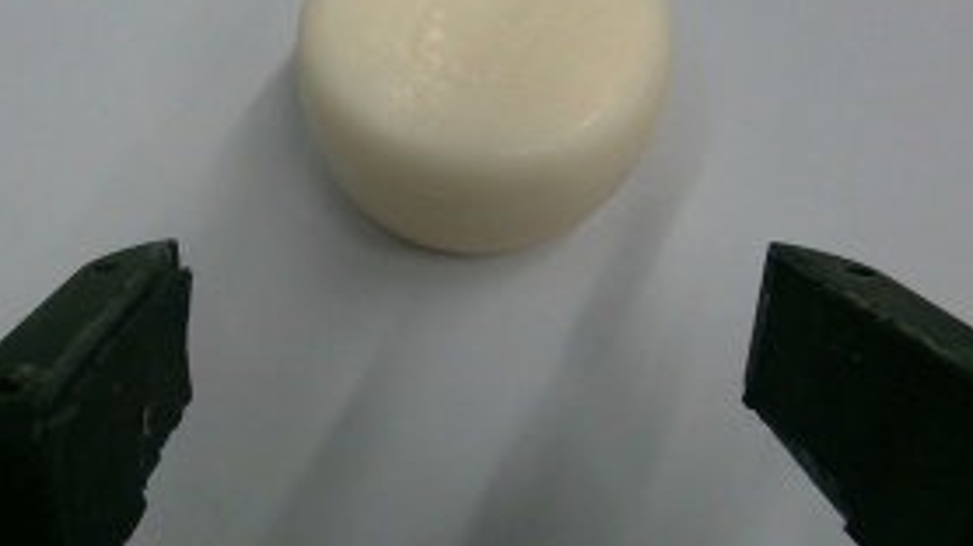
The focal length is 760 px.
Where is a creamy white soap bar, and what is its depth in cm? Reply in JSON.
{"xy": [488, 19], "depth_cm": 12.4}
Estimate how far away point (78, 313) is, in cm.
7.6
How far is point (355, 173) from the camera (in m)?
0.127
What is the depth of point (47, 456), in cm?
6.3
